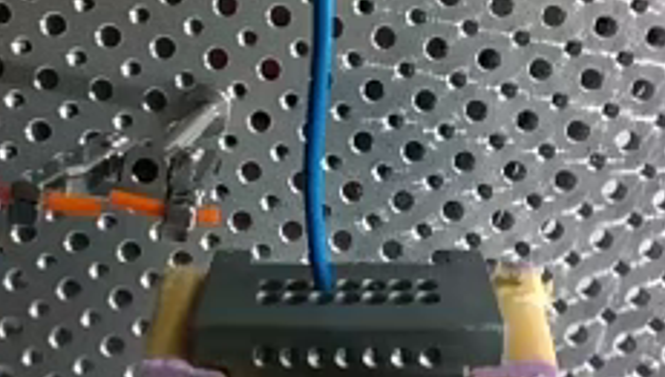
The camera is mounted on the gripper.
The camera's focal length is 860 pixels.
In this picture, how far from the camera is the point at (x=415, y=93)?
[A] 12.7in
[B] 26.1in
A
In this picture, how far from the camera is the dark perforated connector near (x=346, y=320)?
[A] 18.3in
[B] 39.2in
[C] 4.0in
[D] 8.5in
C
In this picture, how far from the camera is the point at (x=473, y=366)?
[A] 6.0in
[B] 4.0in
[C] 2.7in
B
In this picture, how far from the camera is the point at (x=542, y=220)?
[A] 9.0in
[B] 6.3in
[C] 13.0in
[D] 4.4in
C
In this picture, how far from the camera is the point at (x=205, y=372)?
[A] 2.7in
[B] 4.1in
B
